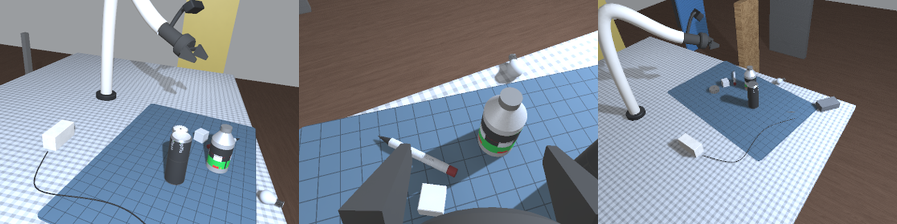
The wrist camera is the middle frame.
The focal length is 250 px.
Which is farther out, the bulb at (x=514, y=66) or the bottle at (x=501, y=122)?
bulb
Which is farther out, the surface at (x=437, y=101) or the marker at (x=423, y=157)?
surface at (x=437, y=101)
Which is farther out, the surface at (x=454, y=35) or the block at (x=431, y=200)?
surface at (x=454, y=35)
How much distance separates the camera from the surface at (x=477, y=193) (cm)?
39.3
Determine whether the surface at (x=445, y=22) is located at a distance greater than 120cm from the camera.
yes
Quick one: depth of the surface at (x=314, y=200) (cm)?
38.9
